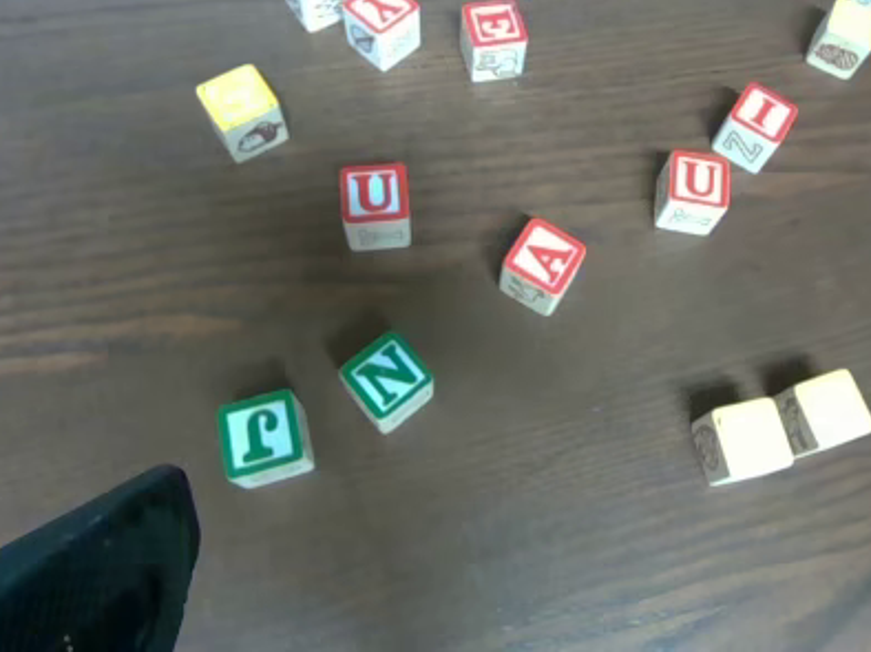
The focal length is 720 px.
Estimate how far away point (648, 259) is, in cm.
37.2
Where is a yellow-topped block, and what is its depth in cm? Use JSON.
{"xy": [235, 96], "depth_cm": 34.6}
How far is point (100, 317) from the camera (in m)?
0.32
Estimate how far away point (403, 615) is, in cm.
29.2
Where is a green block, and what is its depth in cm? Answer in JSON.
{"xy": [387, 379], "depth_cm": 30.0}
